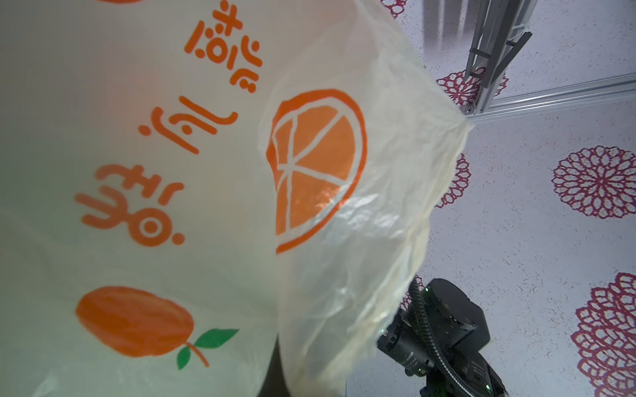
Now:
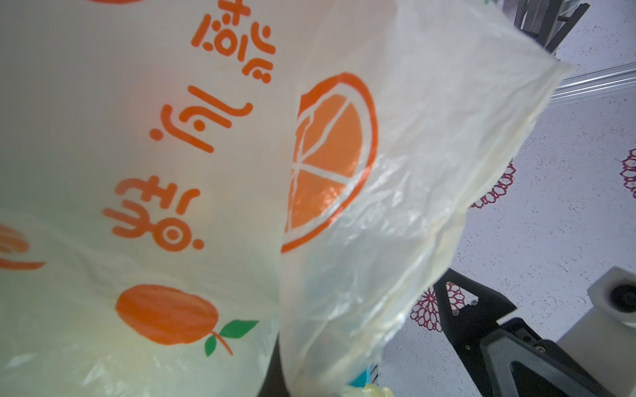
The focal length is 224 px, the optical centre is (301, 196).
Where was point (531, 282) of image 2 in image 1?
[480, 274]
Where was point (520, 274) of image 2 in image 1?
[471, 267]
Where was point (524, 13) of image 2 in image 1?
[480, 36]
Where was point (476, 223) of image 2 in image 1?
[437, 222]
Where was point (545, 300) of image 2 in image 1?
[491, 289]
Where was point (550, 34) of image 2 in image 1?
[500, 56]
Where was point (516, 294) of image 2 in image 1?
[468, 285]
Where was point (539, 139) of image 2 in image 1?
[491, 147]
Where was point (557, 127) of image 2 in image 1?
[504, 138]
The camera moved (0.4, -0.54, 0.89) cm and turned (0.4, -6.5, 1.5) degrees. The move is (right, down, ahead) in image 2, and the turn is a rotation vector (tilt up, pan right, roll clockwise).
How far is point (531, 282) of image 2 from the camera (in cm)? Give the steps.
Match in image 1: (480, 274)
Lens distortion: small
Without the rotation = (480, 274) rotated by (-0.4, 6.5, -1.5) degrees = (529, 279)
Parallax in y = 279 - 282 = -3 px, too small to triangulate
Depth by eye ≈ 55.5 cm
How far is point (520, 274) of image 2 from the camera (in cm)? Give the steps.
Match in image 1: (471, 267)
Lens distortion: small
Without the rotation = (471, 267) rotated by (-0.4, 6.5, -1.5) degrees = (518, 271)
Parallax in y = 271 - 274 = -3 px, too small to triangulate
Depth by eye ≈ 56.9 cm
